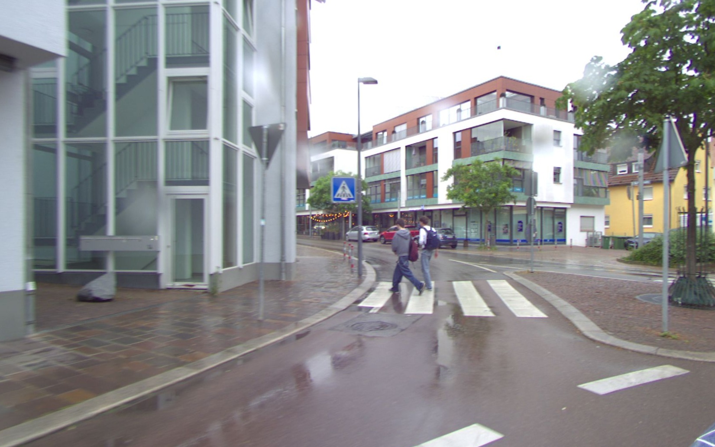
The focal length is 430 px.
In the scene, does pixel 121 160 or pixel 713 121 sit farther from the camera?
pixel 121 160

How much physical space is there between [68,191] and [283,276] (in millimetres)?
5513

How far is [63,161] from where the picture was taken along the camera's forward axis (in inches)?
493

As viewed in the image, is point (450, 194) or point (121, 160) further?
point (450, 194)

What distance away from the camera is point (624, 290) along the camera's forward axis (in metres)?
9.31

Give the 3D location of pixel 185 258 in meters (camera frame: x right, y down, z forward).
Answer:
(-4.44, 0.86, 11.16)

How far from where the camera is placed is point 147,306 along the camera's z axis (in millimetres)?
7853

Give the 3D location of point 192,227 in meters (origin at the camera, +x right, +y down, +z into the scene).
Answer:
(-4.88, 0.11, 12.85)

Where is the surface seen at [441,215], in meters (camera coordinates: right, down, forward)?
(7.88, -0.68, 39.85)

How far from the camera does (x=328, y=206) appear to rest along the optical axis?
152 feet

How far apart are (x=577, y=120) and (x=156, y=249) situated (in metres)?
10.2

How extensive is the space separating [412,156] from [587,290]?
34.4m

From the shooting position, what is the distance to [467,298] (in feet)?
30.1

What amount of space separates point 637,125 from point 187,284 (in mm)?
9787

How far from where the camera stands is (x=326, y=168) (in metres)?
49.8

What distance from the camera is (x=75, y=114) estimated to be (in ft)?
41.4

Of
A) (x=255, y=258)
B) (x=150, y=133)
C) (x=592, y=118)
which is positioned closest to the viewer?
(x=592, y=118)

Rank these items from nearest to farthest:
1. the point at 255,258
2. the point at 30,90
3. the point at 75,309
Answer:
the point at 30,90 < the point at 75,309 < the point at 255,258

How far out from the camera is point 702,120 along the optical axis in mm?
8919

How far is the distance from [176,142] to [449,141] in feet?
94.0

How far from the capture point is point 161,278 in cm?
984

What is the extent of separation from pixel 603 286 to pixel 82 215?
46.6 feet

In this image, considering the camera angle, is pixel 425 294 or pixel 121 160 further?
pixel 121 160
